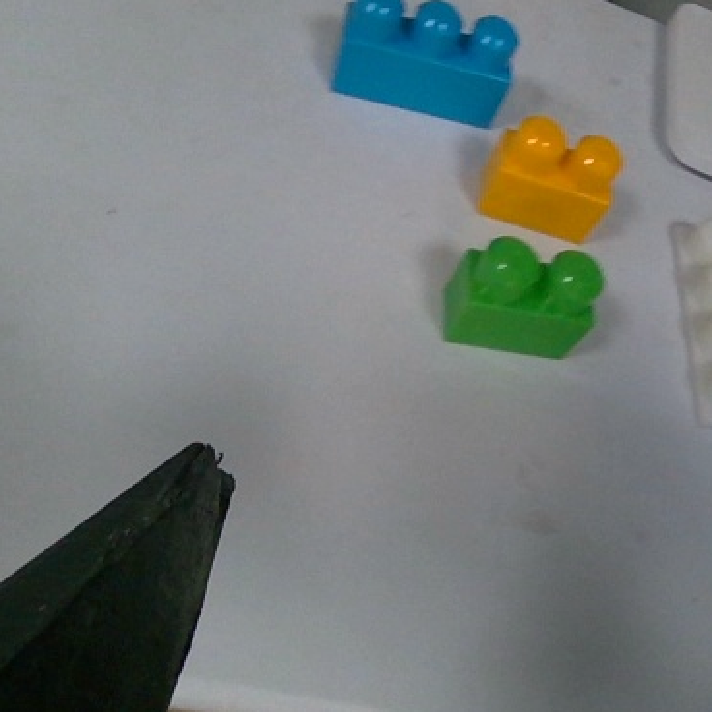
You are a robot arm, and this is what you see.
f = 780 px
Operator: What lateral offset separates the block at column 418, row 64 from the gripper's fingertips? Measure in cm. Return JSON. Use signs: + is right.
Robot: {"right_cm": -3.2}
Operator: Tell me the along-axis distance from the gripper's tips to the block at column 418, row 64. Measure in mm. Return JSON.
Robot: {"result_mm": 353}
